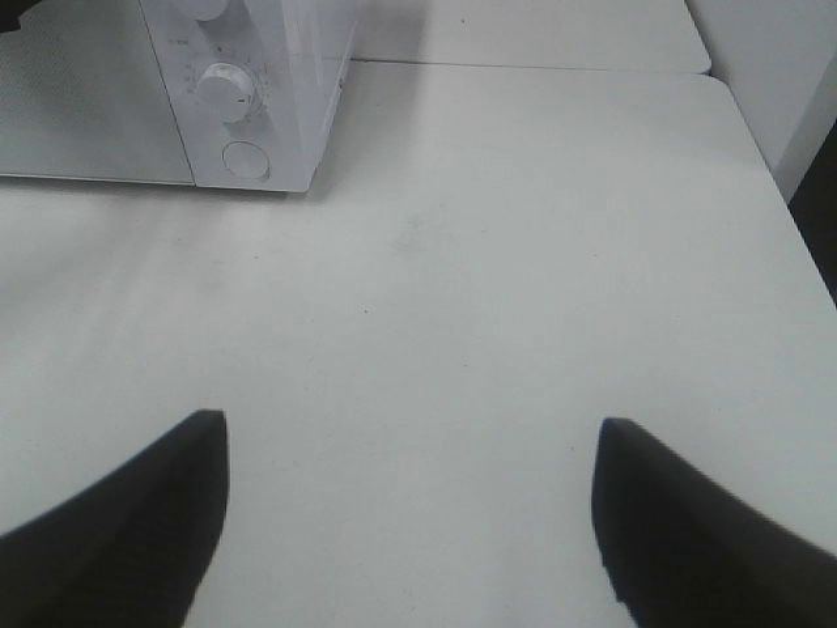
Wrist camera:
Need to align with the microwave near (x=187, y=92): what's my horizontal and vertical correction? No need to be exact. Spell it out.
left by fifteen centimetres, then up by four centimetres
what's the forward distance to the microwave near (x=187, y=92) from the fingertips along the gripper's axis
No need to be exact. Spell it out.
thirty-eight centimetres
